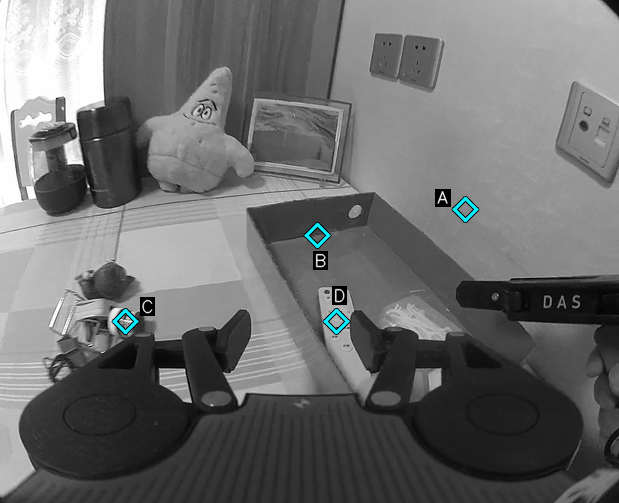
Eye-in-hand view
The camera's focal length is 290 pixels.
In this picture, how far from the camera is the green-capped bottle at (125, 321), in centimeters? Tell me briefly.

Looks like 24.9 centimeters.

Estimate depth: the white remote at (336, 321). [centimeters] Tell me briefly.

About 30.0 centimeters from the camera.

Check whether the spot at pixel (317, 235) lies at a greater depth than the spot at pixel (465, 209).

Yes.

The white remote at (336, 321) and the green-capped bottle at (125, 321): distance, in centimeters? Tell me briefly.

Around 22.3 centimeters.

